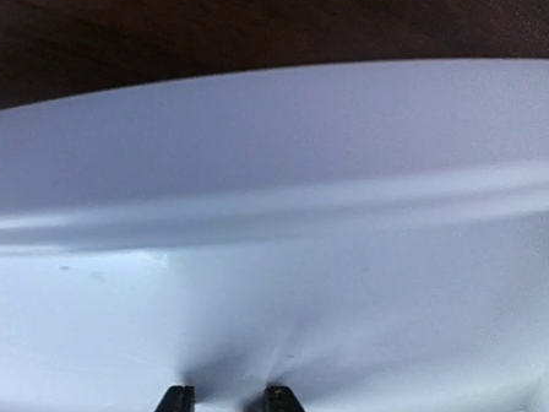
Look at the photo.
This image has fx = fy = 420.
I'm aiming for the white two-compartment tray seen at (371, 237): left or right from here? Right
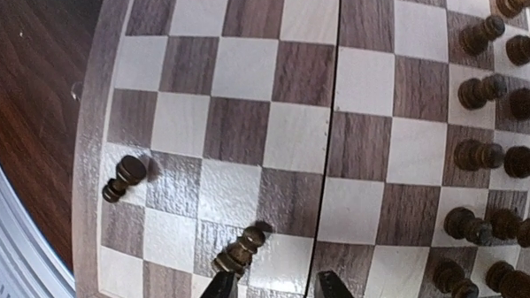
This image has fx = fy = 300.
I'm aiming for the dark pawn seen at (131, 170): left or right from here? Left
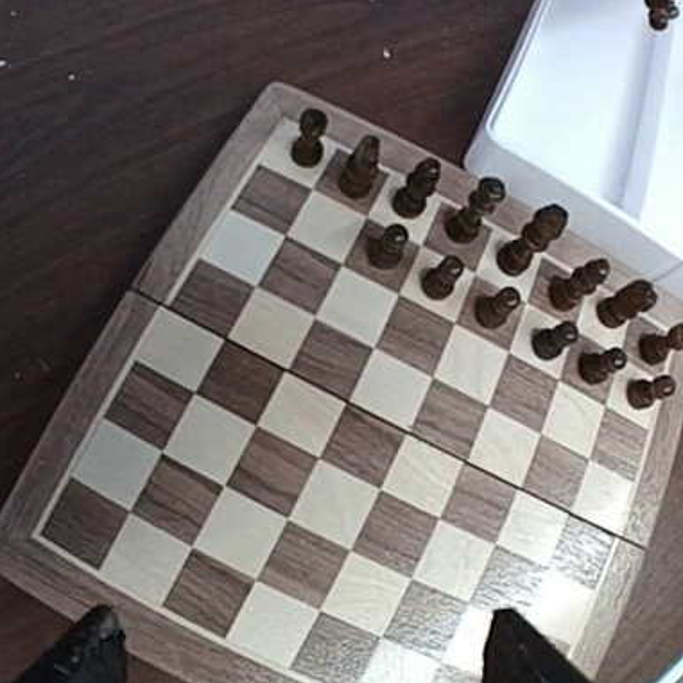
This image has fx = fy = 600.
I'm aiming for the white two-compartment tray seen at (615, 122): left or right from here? Right
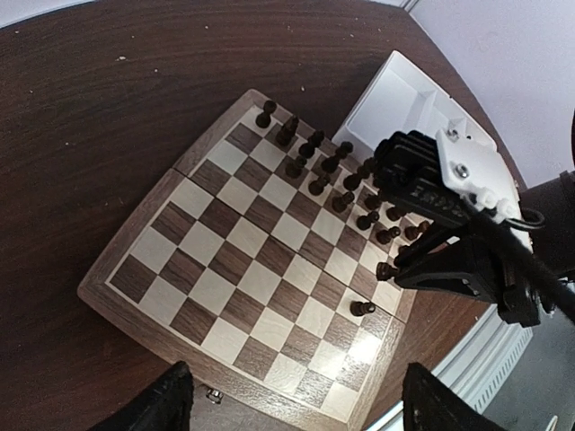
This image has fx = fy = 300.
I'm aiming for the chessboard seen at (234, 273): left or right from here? Left
